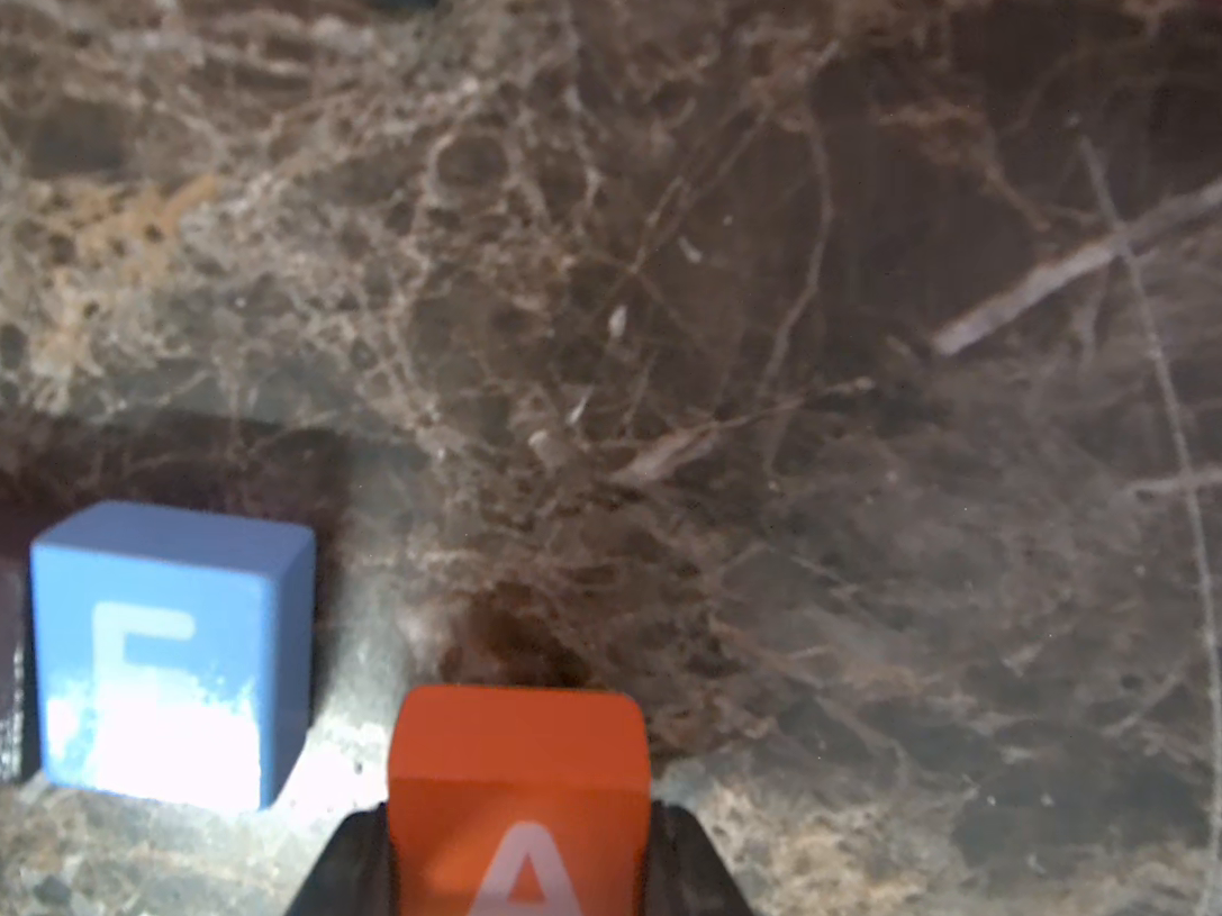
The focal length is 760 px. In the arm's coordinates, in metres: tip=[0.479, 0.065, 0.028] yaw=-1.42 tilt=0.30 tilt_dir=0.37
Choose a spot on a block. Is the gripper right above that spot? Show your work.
Block: pixel (516, 850)
Where the gripper would land: (511, 852)
Offset right in the picture: about 0.001 m
Offset up in the picture: about 0.008 m
Picture right, in the arm's axes = (cos(yaw), sin(yaw)) = (cos(-1.42), sin(-1.42)) = (0.150, -0.989)
Picture up, in the arm's axes = (-sin(yaw), cos(yaw)) = (0.989, 0.150)
Move = offset right * picture right + offset up * picture up = 0.001 * (0.150, -0.989) + 0.008 * (0.989, 0.150) = (0.008, 0.000) m
Goal = tip + move = (0.479, 0.065) + (0.008, 0.000) = (0.487, 0.065) m
Length of the move = sqrt(0.008^2 + 0.000^2) = 0.008 m
Lined up (within 0.02 m)? 0.008 < 0.02, so yes
